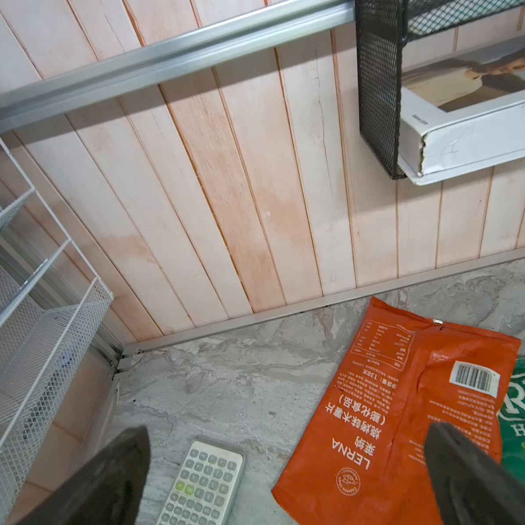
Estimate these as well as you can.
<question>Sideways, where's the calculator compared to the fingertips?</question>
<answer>9.8 cm left</answer>
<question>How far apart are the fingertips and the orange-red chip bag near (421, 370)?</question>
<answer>32.3 cm</answer>
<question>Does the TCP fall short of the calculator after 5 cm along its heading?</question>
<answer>yes</answer>
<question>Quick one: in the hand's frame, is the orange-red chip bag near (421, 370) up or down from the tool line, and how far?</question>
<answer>18.3 cm down</answer>
